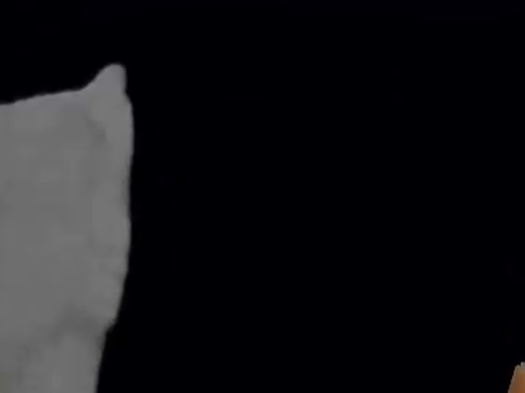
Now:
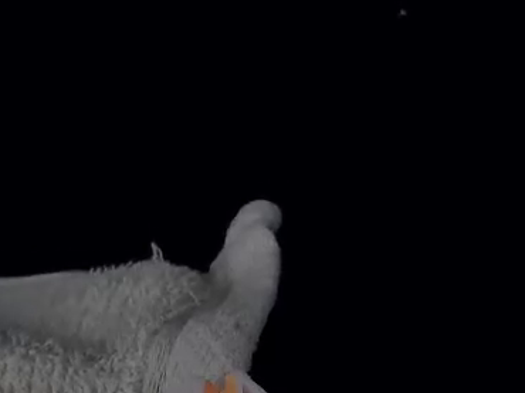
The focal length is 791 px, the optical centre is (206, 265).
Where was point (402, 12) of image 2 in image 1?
out of view
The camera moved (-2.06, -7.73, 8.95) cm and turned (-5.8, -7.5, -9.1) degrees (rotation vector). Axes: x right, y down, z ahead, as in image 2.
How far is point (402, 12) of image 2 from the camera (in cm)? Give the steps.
Same point in image 1: out of view, so can't triangulate
Depth by eye ≈ 24.9 cm
